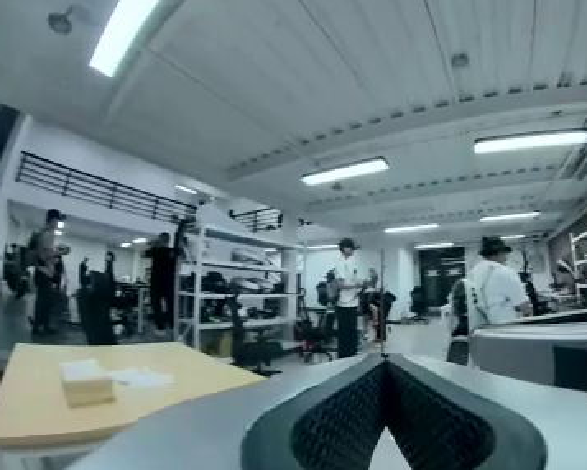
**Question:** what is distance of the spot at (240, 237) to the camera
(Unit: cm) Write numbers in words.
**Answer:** three hundred sixty-one centimetres

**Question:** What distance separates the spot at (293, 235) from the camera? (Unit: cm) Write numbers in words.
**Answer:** four hundred eighty-seven centimetres

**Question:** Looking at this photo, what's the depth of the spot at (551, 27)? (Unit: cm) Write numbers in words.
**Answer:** seventy-four centimetres

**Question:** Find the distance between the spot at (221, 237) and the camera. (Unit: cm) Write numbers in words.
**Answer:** three hundred fifty-nine centimetres

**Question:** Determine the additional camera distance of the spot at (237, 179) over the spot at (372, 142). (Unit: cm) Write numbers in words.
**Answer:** one hundred nine centimetres

